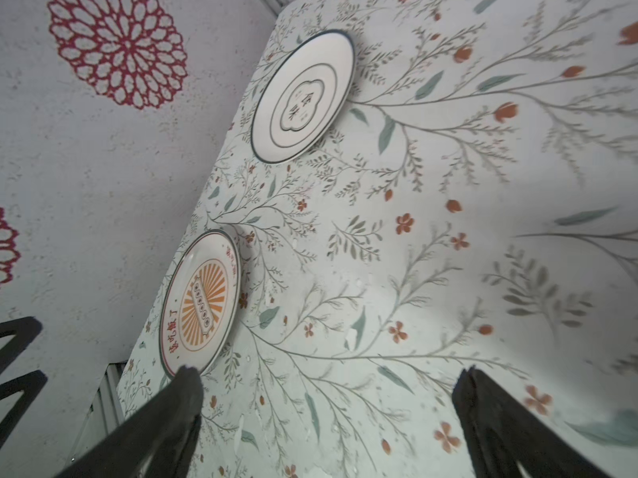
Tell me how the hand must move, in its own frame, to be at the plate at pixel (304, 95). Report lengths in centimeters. 4.3 left, 8.3 up, 33.5 forward
